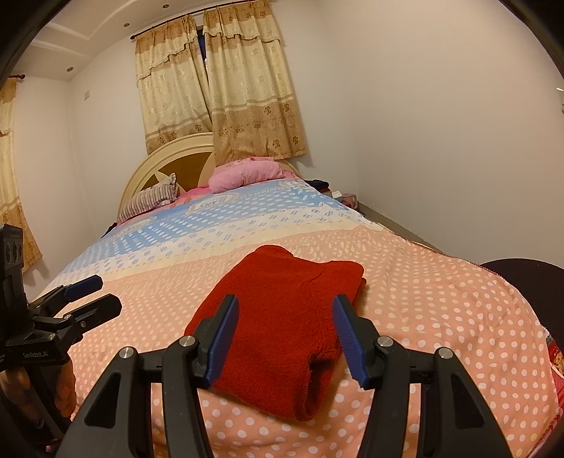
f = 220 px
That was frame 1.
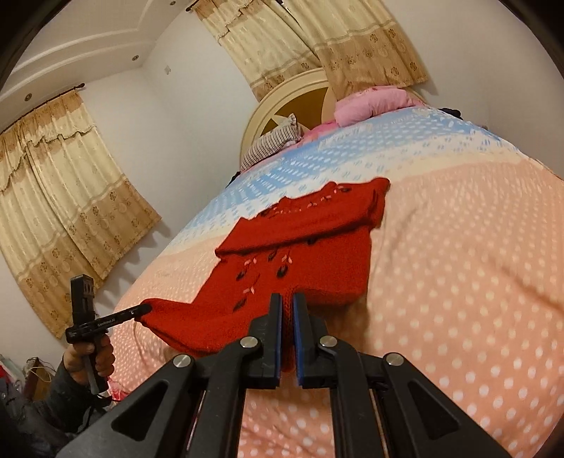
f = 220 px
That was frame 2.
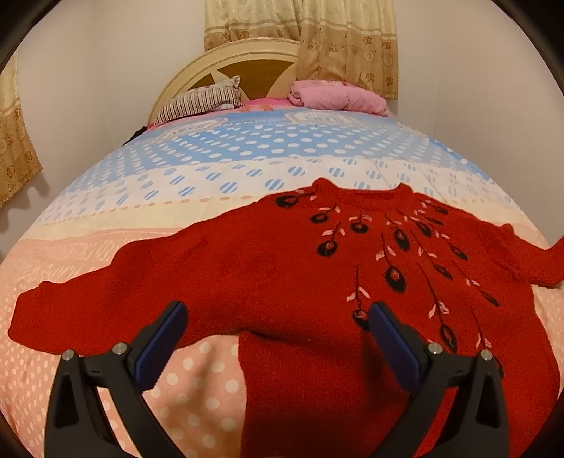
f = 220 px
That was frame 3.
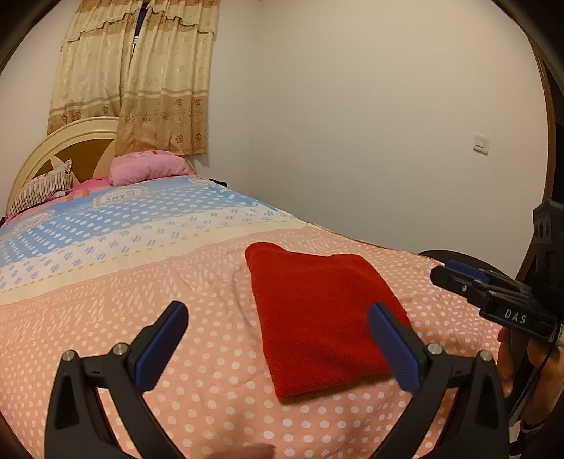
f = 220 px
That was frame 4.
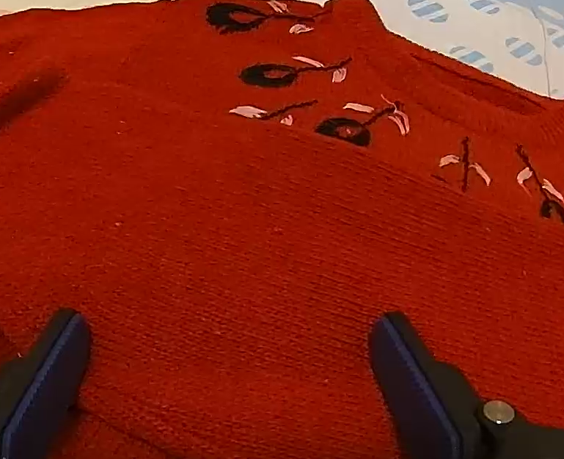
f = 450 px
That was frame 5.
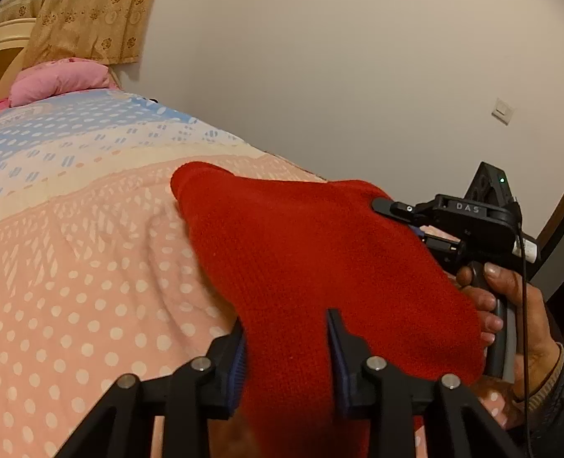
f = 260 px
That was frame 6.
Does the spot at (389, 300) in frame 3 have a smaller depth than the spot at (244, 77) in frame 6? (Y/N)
Y.
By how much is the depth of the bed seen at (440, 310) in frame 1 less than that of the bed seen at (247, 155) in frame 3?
0.7 feet.
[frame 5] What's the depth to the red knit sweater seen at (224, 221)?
0.4 feet.
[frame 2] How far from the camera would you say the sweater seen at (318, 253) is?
1.1 feet.
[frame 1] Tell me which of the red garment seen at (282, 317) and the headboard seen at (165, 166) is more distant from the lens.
The headboard.
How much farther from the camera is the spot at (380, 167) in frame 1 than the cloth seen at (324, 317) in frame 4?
4.6 feet.
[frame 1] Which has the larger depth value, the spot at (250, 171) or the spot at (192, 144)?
The spot at (192, 144).
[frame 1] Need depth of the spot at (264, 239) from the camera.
1.9 feet.
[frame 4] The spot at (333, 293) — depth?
0.9 feet.
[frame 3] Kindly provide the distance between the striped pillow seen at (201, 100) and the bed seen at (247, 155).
3.6 feet.
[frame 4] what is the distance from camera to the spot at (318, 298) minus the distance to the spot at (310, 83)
-3.4 feet.
